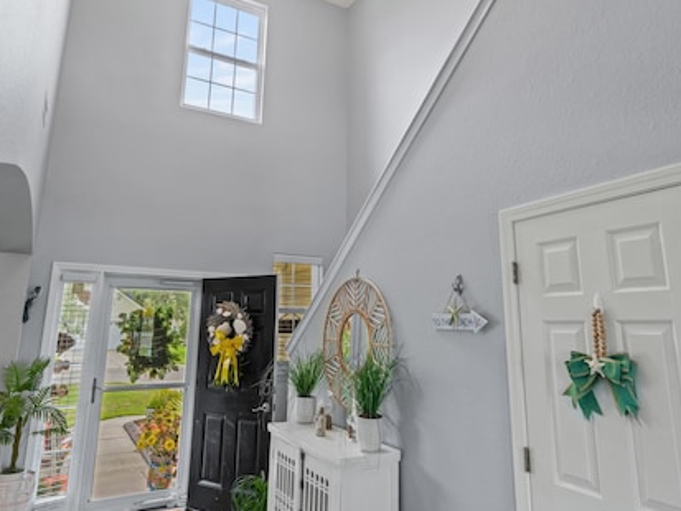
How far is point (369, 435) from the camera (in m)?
2.56
